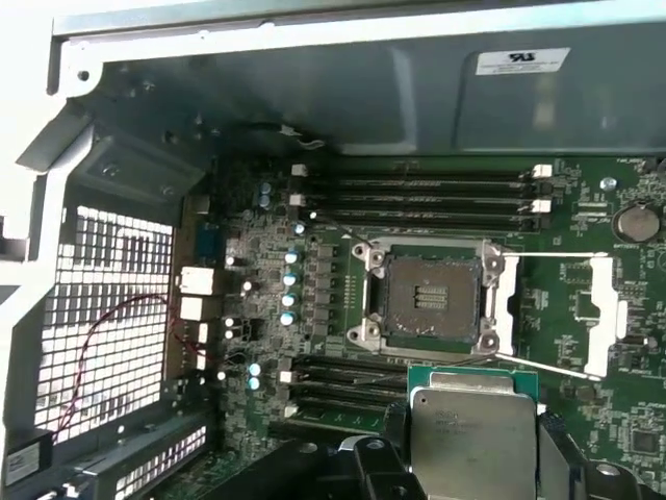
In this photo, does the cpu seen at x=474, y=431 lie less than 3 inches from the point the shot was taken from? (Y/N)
N
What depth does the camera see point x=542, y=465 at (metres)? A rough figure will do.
0.13 metres
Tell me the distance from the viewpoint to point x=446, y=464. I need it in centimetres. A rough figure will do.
14 centimetres
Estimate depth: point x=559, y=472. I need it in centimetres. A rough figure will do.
11 centimetres
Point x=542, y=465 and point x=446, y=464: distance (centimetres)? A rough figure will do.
3 centimetres
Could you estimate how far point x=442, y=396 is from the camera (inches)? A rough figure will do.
6 inches
